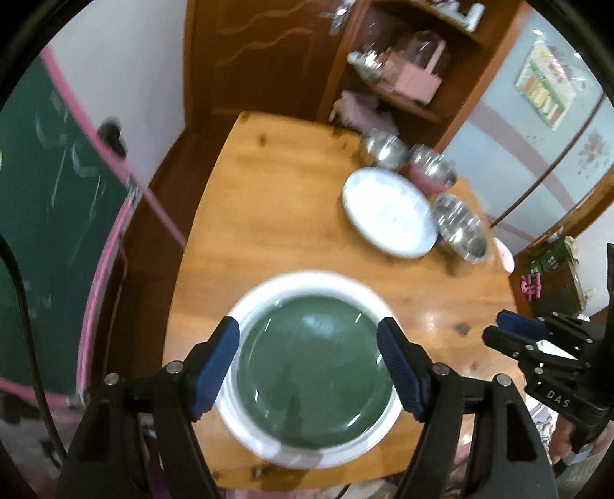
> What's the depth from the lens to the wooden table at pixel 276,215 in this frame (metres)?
0.337
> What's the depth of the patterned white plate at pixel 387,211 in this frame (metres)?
0.388
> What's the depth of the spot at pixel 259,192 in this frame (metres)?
0.351
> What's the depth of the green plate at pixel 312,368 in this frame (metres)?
0.235
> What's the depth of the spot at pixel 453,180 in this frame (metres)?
0.415
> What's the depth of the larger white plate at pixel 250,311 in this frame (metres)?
0.245
